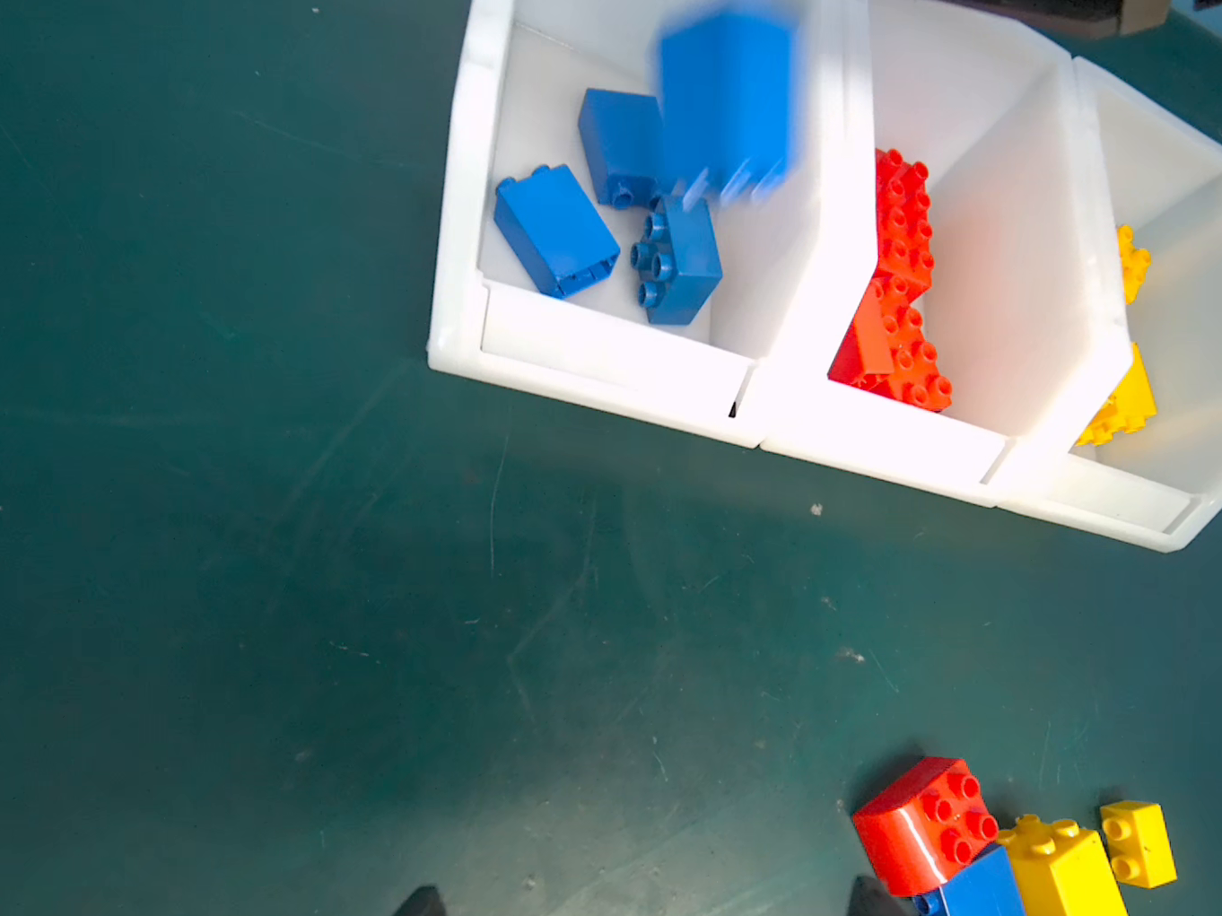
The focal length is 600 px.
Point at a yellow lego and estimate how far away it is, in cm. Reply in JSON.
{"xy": [1071, 896], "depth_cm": 22.9}
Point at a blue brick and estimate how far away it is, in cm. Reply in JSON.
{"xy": [551, 223], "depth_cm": 22.5}
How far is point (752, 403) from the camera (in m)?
0.215
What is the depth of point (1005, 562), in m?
0.293
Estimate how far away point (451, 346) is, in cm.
18.5
